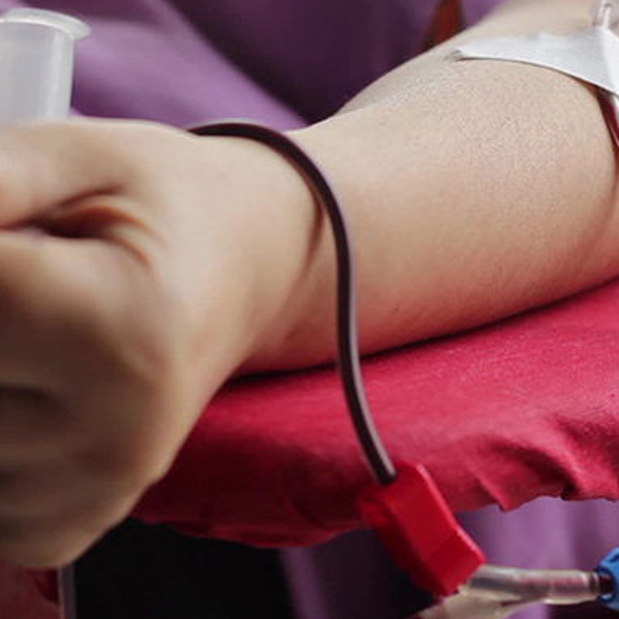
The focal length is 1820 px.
The red tube clamp at [419, 531] less wide than 1.5 inches? (yes/no)
=> yes
Need depth of the red tube clamp at [419, 531] from the camera. [inches] Just the number.
=> 14.7
In three-dimensional space, how far apart are the tube connector at [534, 585] and the white medical tape at [606, 74]? [inches] Just the number.
=> 6.5
What's the distance to the white medical tape from the camera position? [inches] Just the number.
=> 19.6
